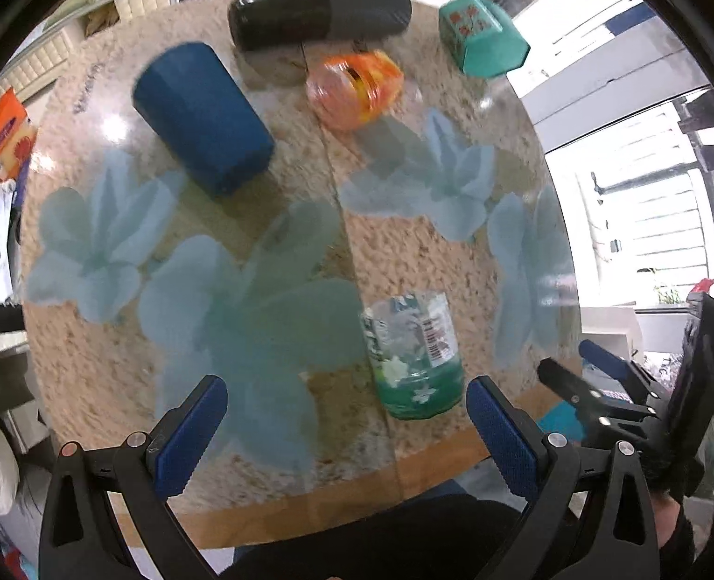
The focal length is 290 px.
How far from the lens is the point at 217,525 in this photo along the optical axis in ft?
0.575

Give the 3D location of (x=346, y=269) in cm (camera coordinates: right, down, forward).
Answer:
(-0.8, -1.6, 22.5)

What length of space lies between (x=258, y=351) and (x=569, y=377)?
0.715 feet

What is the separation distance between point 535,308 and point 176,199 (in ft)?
1.252

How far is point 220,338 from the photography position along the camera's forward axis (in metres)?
0.193

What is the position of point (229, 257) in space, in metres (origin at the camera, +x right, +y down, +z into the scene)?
(-0.095, -0.024, 0.198)

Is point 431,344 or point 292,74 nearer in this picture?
point 431,344

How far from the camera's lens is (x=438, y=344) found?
175 mm

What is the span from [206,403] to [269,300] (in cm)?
12.2

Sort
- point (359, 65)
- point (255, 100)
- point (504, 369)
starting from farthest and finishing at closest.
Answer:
point (504, 369)
point (255, 100)
point (359, 65)

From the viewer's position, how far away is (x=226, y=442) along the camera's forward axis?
188 millimetres

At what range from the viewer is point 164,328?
18.0 cm

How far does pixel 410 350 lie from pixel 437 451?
0.486 feet

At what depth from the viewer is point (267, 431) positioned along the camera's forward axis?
199mm

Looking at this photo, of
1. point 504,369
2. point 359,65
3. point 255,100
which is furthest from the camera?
point 504,369

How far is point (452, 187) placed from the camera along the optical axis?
0.262 metres

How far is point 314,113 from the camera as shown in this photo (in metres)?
0.223

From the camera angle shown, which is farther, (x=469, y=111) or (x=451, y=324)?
(x=469, y=111)

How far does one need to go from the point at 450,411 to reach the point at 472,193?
8.65 inches

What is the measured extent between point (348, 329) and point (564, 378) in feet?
0.536

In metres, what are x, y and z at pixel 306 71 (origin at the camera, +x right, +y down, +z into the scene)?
(-0.049, -0.219, 0.222)

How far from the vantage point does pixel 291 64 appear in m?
0.218
